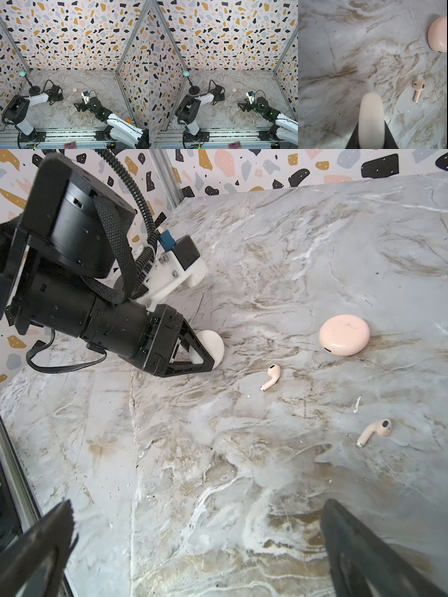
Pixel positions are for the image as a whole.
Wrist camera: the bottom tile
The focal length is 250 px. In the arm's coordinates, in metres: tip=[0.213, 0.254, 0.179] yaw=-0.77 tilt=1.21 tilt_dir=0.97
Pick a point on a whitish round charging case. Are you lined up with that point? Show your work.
Whitish round charging case: at (210, 345)
Spot straight below the gripper: (273, 559)
Offset right in the image ≈ -0.033 m
Offset up in the image ≈ 0.216 m
Image right, in the arm's axes = (cos(yaw), sin(yaw)) = (cos(-0.77), sin(-0.77)) = (0.718, -0.696)
Image up, in the arm's axes = (-sin(yaw), cos(yaw)) = (0.696, 0.718)
Move = offset right × image right + offset up × image up = -0.033 × (0.718, -0.696) + 0.216 × (0.696, 0.718) = (0.127, 0.178) m
New position = tip + move = (0.213, 0.254) + (0.127, 0.178) = (0.340, 0.432) m
Distance to move = √(0.127² + 0.178²) = 0.219 m
Lined up (within 0.02 m)? 0.219 ≥ 0.02, so no
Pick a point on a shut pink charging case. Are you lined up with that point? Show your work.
Shut pink charging case: at (344, 334)
Spot straight below the gripper: (273, 559)
Offset right in the image ≈ 0.119 m
Offset up in the image ≈ 0.182 m
Image right, in the arm's axes = (cos(yaw), sin(yaw)) = (cos(-0.77), sin(-0.77)) = (0.718, -0.696)
Image up, in the arm's axes = (-sin(yaw), cos(yaw)) = (0.696, 0.718)
Move = offset right × image right + offset up × image up = 0.119 × (0.718, -0.696) + 0.182 × (0.696, 0.718) = (0.212, 0.048) m
New position = tip + move = (0.213, 0.254) + (0.212, 0.048) = (0.425, 0.302) m
Distance to move = √(0.212² + 0.048²) = 0.217 m
Lined up (within 0.02 m)? 0.217 ≥ 0.02, so no
